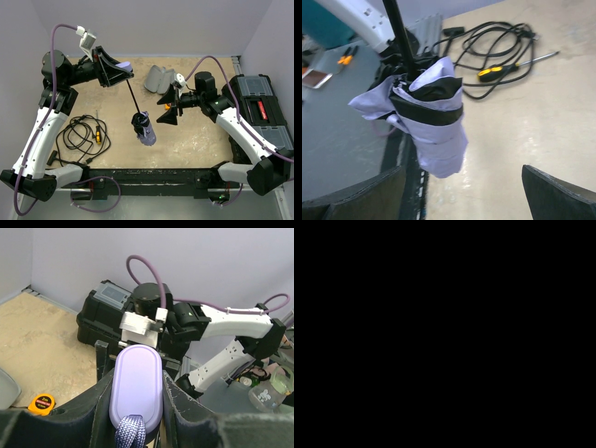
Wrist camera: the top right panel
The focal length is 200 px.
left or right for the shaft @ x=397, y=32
left
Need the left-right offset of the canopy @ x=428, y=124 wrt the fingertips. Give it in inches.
1.2 inches left
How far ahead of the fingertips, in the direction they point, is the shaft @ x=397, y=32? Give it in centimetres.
7.0 centimetres
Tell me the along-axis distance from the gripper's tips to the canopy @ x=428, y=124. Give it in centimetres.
3.8 centimetres
